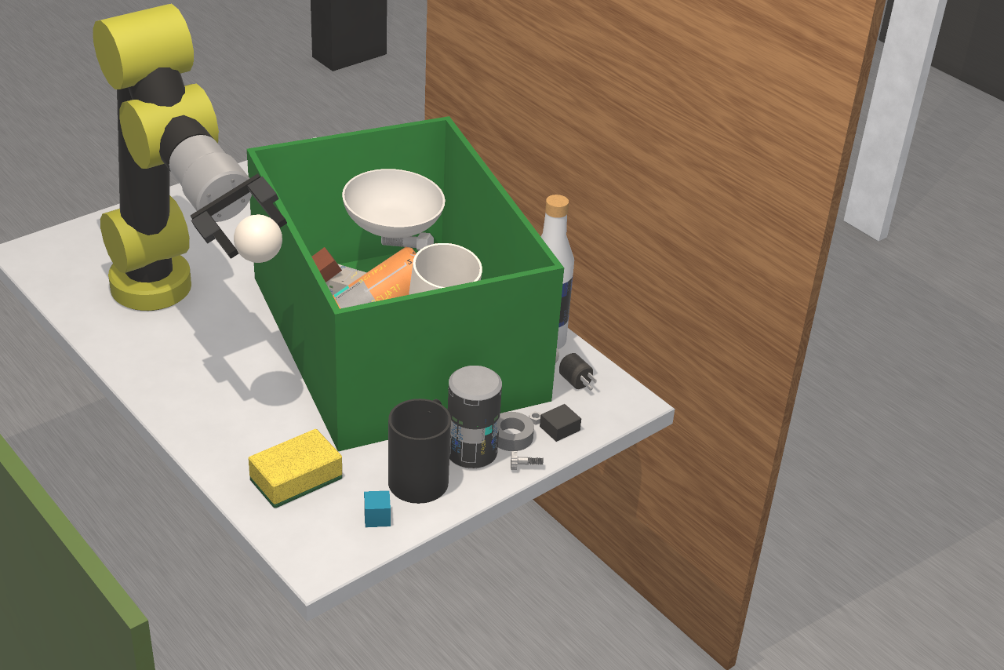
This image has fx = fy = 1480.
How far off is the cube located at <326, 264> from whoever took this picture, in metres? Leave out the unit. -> 2.07
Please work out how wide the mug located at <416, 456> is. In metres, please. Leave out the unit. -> 0.07
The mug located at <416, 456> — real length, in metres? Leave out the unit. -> 0.13
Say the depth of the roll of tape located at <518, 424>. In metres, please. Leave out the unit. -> 1.93
